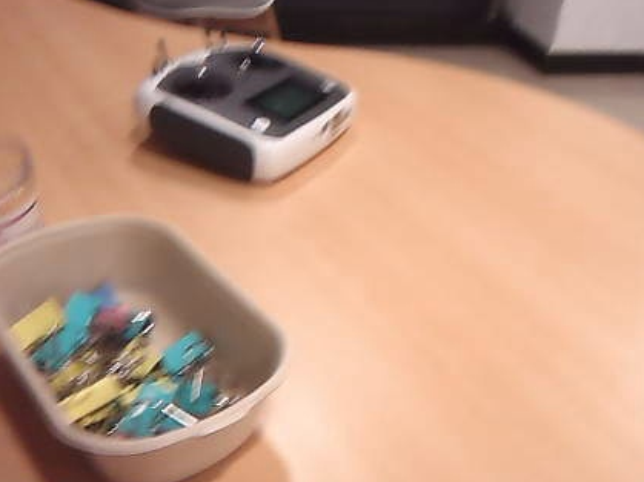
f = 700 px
Prompt: What's the range from the camera to point (348, 231)? [metres]
Response: The distance from the camera to point (348, 231) is 0.548 m.

Prompt: Point (491, 237) vs point (102, 240): is the first one nearer the camera?
Response: no

Prompt: Need the closer of point (202, 82) and point (0, 378) to the camera.
Response: Looking at point (202, 82) and point (0, 378), the camera sits closer to point (0, 378).

Prompt: Between point (544, 33) and point (175, 272), which is nearer the lens?
Response: Between point (544, 33) and point (175, 272), the nearer to the camera turns out to be point (175, 272).

Prompt: distance from point (544, 33) to point (0, 378)? [metres]
Response: The direct distance between point (544, 33) and point (0, 378) works out to 3.249 m.

